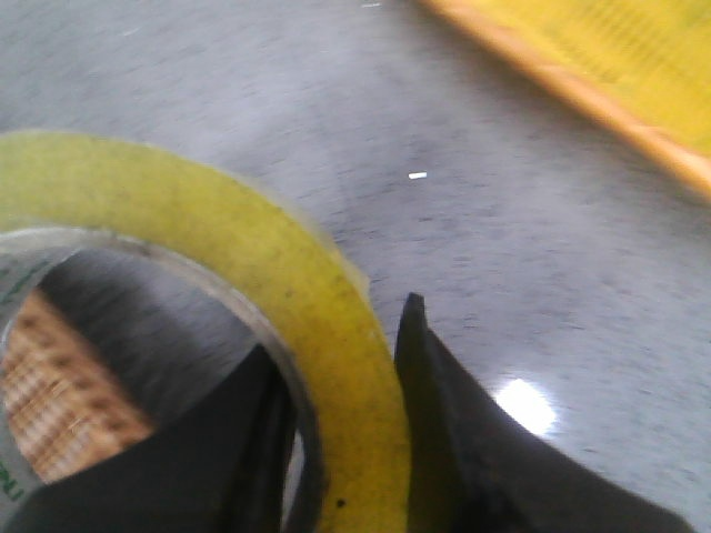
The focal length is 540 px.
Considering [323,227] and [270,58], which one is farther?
[270,58]

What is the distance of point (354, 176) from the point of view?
0.924 feet

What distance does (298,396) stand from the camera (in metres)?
0.091

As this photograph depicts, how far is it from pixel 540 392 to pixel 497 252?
0.223ft

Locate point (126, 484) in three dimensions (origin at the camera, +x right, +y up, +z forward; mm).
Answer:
(-26, -27, 62)

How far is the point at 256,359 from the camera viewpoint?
3.93 inches

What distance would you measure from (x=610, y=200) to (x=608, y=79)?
0.059 meters

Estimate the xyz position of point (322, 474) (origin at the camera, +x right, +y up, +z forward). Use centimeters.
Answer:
(-0.6, -3.9, 9.1)

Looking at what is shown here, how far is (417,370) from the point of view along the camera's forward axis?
0.336 ft

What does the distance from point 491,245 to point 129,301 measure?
0.184 m

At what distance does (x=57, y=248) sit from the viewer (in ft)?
0.278

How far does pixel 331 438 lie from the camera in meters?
0.091

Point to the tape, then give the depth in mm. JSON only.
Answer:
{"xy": [239, 255], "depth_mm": 87}

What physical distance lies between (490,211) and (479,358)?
0.072 metres

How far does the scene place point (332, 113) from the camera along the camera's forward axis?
29.0 centimetres

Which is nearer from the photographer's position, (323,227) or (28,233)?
(28,233)

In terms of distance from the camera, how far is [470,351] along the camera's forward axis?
0.852 ft

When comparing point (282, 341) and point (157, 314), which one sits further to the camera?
point (157, 314)
